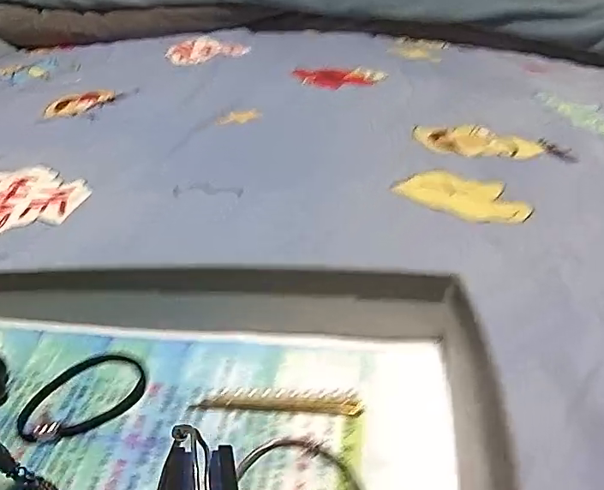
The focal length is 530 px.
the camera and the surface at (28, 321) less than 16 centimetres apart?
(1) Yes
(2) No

2

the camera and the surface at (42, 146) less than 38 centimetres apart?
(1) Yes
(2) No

2

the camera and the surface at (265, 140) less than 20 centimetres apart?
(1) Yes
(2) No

2

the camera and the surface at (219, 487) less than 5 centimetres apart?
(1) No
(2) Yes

1

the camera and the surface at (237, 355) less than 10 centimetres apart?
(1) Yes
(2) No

2

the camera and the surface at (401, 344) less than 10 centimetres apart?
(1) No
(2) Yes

1

